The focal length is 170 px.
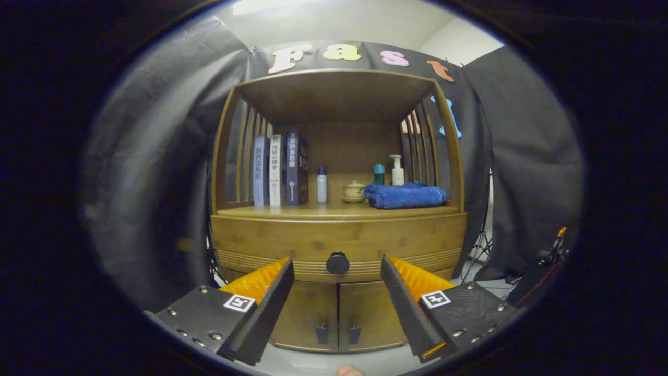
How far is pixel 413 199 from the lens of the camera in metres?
0.35

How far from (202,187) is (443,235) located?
2.831ft

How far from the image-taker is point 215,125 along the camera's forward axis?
23.90 inches

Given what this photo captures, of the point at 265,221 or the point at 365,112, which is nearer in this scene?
the point at 265,221

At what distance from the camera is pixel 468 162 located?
0.71 meters

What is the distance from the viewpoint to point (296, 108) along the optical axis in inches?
19.69

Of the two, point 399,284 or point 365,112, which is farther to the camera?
point 365,112

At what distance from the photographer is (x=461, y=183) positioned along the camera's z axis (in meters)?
0.30

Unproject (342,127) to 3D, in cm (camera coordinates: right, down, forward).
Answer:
(2.5, -31.4, 64.7)

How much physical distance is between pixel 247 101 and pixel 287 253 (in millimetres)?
496

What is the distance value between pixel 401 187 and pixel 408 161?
0.21 meters

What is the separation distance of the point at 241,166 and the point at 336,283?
1.365ft

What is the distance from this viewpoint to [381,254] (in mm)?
303

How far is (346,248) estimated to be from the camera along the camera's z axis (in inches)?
11.93

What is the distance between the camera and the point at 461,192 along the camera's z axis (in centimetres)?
29.9

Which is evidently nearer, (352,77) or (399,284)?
(399,284)

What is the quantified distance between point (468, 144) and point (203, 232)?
1408 millimetres

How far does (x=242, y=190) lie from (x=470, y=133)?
116.0 cm

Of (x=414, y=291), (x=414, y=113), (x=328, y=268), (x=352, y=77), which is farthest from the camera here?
(x=414, y=113)

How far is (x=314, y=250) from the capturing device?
0.996ft

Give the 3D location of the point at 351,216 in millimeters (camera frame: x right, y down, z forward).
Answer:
(27, 45, 311)

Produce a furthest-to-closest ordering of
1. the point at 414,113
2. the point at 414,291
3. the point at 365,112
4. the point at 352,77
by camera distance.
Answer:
the point at 365,112 > the point at 414,113 > the point at 352,77 > the point at 414,291

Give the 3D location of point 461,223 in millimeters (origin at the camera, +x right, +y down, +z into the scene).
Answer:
(274, 71, 297)
